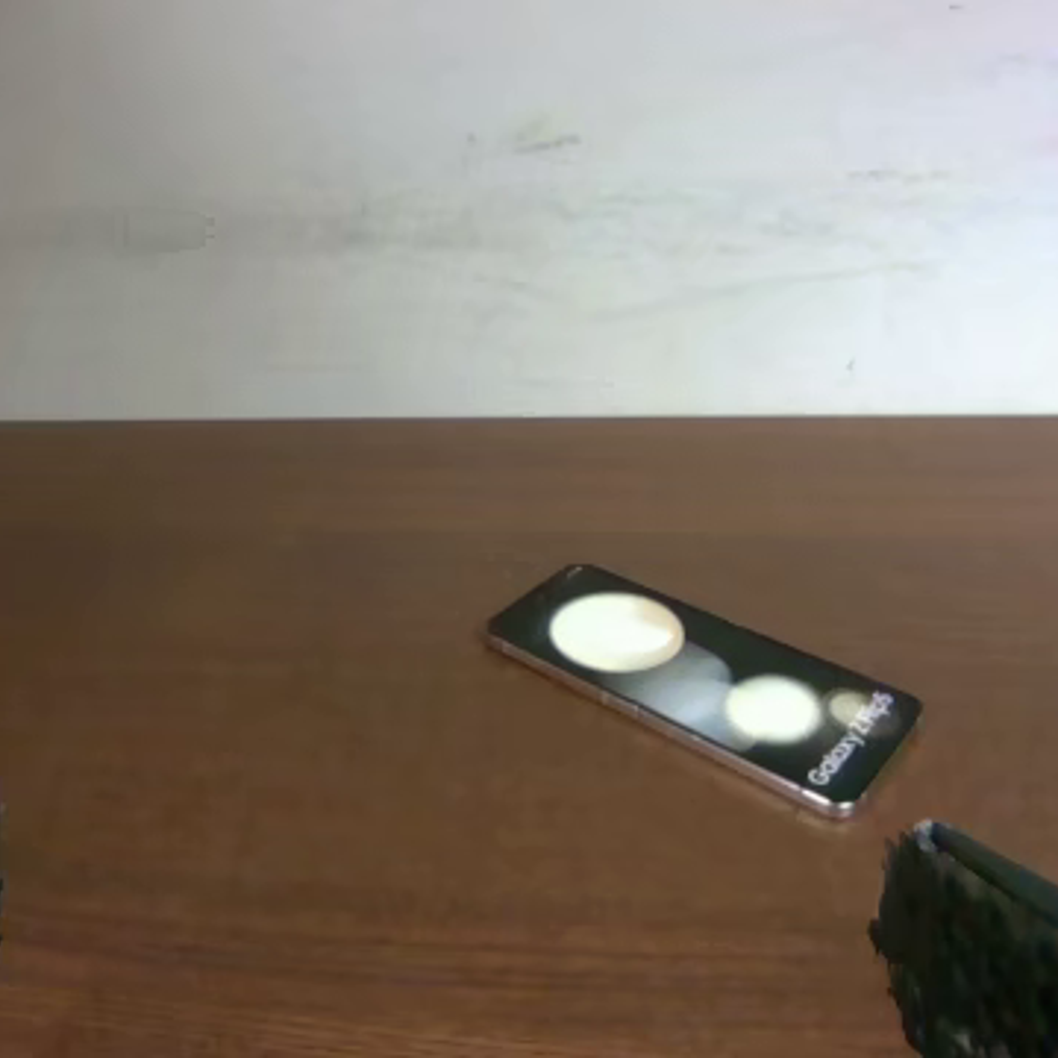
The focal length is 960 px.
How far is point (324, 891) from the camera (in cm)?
30.9
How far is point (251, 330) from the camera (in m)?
0.634
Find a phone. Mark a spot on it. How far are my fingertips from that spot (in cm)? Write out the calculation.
Where the fingertips would meet: at (448, 868), depth ≈ 9.5 cm
Phone: at (703, 686), depth ≈ 37.8 cm
Forward = object depth - fingertip depth = 37.8 - 9.5 = 28.3 cm
Right of the fingertips ≈ 9.8 cm
Down from the fingertips ≈ 2.8 cm
Straight-line distance = √(forward² + right² + down²) = √(28.3² + 9.8² + 2.8²) = 30.1 cm
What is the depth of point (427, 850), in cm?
32.1
